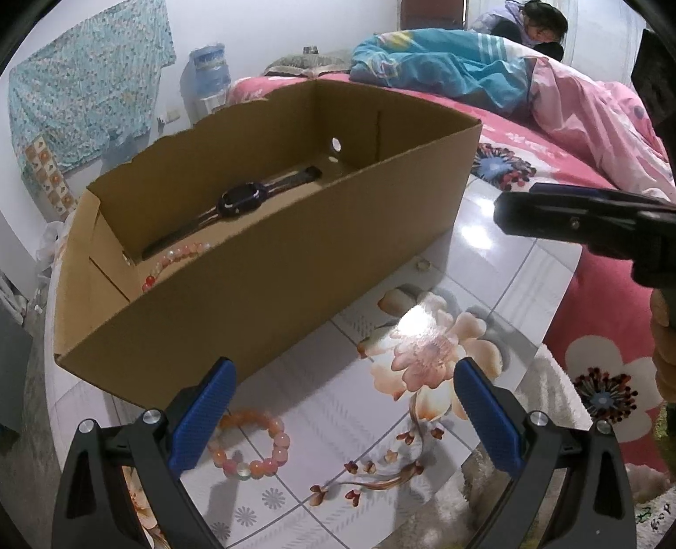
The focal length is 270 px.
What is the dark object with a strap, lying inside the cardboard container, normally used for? Telling the time
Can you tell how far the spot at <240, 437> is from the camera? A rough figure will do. 15 cm
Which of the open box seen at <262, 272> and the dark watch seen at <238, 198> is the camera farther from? The dark watch
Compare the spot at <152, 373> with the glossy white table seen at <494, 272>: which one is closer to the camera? The spot at <152, 373>
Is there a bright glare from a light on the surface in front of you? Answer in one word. Yes
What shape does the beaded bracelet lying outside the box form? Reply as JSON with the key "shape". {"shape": "ring"}
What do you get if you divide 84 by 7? Twelve
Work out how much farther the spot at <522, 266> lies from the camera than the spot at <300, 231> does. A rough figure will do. 10 cm
